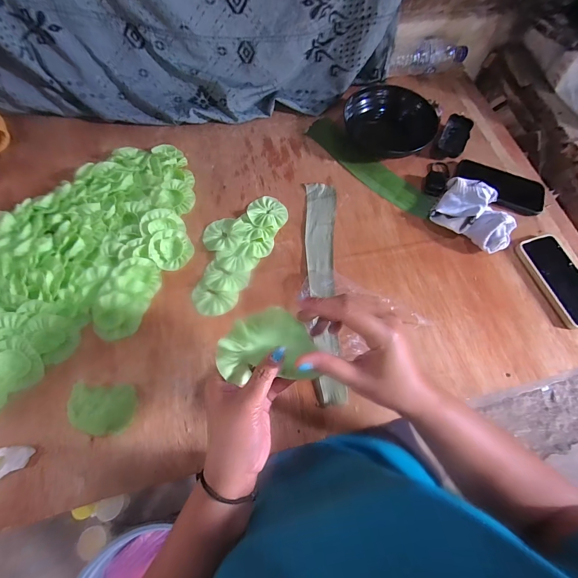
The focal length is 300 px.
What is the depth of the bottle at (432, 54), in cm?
68.7
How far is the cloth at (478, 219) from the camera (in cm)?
54.2
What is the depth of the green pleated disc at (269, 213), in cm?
53.5
